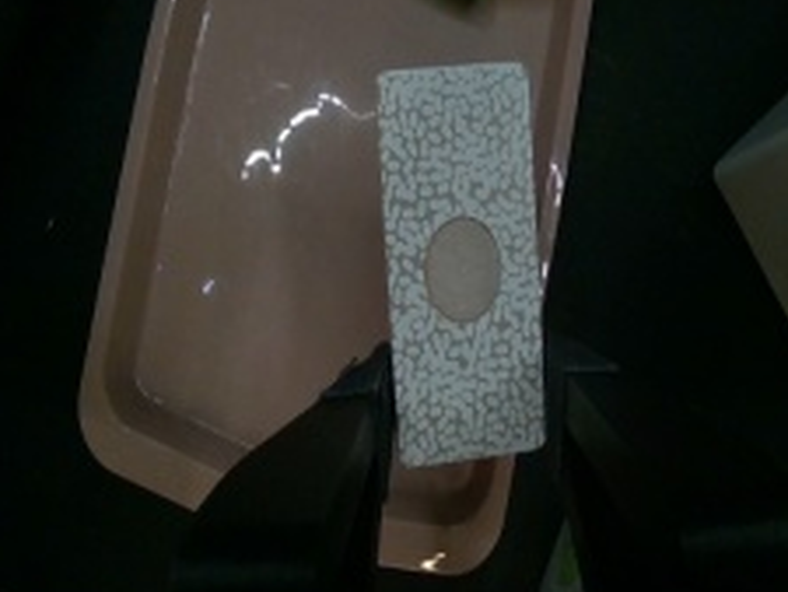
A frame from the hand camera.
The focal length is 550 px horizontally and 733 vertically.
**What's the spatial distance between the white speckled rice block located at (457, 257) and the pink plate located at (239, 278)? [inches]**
Around 4.5in.

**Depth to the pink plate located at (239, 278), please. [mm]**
Looks like 209mm.

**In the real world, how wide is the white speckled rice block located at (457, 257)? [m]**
Probably around 0.033m.

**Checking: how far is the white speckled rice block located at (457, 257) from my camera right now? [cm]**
Around 12.6cm.

